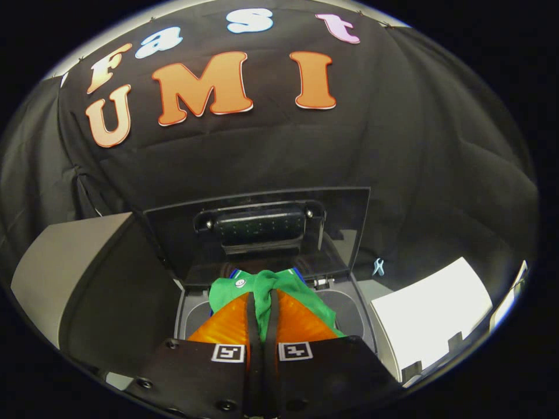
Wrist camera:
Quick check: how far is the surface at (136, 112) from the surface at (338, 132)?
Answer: 0.872 m
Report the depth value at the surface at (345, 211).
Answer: 0.306 m
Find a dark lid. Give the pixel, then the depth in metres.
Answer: (258, 232), 0.302 m
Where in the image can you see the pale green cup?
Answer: not in frame
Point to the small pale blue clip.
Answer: (378, 267)
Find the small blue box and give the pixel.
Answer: no small blue box in view
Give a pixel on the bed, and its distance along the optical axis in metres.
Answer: no bed visible
